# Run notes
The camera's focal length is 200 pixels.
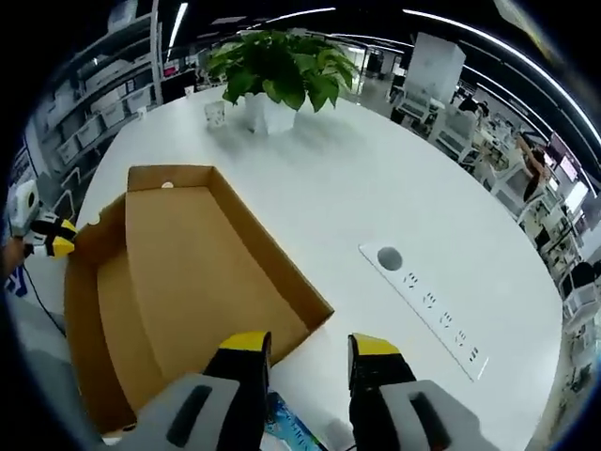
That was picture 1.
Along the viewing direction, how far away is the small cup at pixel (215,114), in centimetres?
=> 46.0 cm
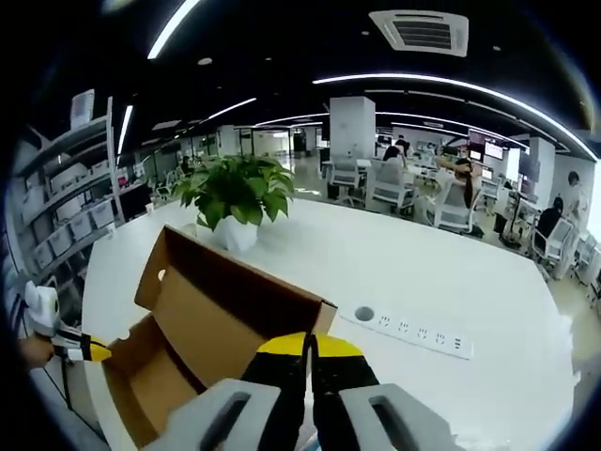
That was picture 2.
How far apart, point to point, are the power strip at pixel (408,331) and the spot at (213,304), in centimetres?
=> 34.3 cm
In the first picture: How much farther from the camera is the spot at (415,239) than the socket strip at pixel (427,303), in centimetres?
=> 6.7 cm
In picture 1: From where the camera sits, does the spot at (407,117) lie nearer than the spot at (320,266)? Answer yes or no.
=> no
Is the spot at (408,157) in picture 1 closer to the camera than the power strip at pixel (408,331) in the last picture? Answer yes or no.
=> no
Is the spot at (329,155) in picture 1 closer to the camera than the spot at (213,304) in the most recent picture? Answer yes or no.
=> no
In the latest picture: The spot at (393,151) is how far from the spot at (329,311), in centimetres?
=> 286.4 cm
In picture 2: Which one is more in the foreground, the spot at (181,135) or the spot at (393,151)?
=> the spot at (393,151)
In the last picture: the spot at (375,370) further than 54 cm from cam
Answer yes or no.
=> no
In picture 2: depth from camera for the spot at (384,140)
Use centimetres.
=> 528.4 cm
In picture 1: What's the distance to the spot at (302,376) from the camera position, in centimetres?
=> 17.8 cm
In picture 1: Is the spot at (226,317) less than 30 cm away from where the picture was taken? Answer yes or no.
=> yes
